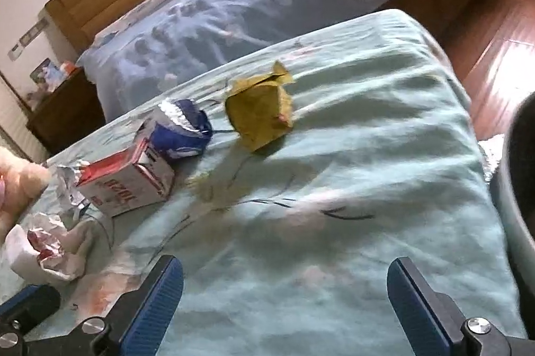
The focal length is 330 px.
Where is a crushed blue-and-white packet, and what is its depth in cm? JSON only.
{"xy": [183, 128], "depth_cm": 26.0}
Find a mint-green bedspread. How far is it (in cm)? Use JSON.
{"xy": [329, 286], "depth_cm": 14.8}
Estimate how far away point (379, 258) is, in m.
0.145
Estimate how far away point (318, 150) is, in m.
0.212
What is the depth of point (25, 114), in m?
1.680
